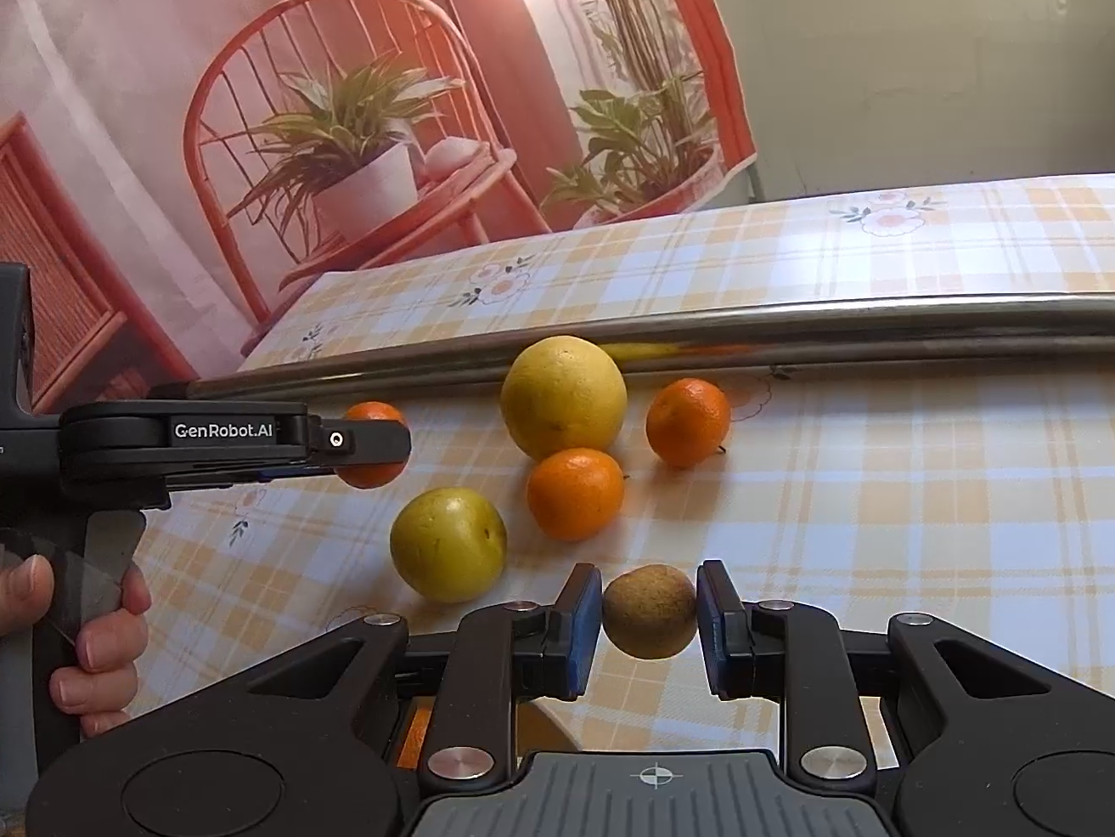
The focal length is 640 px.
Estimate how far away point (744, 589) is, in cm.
21.8
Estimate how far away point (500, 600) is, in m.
0.249
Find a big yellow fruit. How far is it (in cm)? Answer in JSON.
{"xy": [448, 541], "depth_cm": 23.0}
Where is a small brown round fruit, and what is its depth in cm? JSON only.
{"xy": [651, 603], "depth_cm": 12.9}
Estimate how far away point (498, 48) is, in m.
0.757
